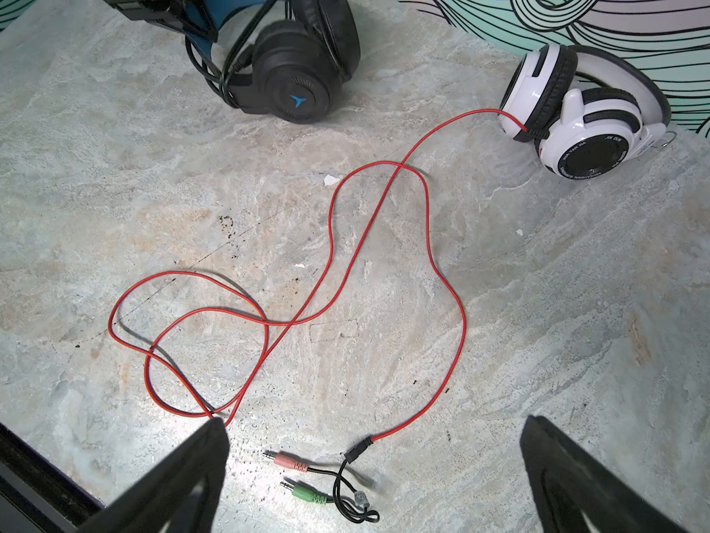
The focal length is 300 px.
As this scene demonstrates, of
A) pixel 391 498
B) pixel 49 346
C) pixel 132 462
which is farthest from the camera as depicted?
pixel 49 346

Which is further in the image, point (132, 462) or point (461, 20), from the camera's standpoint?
point (461, 20)

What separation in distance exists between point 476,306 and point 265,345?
0.799ft

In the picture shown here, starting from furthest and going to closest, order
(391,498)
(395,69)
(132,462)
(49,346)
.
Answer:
(395,69) > (49,346) > (132,462) > (391,498)

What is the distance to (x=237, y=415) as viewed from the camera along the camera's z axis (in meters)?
0.326

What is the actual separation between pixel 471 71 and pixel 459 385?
40.8cm

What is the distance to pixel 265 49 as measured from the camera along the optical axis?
1.075 ft

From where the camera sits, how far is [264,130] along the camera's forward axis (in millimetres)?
417

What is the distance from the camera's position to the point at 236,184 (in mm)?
398

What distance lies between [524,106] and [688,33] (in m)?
0.224

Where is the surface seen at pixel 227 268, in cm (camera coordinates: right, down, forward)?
(-15.0, 0.2, 37.0)

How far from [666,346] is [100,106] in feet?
2.544

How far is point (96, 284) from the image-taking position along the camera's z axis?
1.227 feet

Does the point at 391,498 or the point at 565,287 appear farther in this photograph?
the point at 565,287

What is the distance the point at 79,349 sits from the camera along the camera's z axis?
35.5 cm

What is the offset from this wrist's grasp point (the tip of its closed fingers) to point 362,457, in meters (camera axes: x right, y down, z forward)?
(0.003, 0.133, 0.214)

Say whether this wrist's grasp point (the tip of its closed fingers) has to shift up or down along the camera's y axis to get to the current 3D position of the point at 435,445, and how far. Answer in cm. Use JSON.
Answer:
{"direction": "down", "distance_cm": 12.4}

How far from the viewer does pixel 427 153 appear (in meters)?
0.395

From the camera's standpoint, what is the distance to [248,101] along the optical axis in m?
0.372

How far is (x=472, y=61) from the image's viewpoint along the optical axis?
430mm

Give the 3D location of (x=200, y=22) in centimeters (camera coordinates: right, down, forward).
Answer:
(-18.0, -26.7, 35.9)

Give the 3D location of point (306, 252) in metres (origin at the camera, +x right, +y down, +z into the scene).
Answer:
(-0.057, -0.016, 0.369)

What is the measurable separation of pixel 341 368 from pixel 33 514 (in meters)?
0.321

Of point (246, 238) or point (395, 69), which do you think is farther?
point (395, 69)

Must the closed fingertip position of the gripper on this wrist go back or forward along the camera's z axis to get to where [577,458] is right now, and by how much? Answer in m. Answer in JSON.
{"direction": "back", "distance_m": 0.032}

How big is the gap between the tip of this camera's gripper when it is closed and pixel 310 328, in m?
0.256

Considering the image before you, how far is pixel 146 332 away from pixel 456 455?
36.0cm
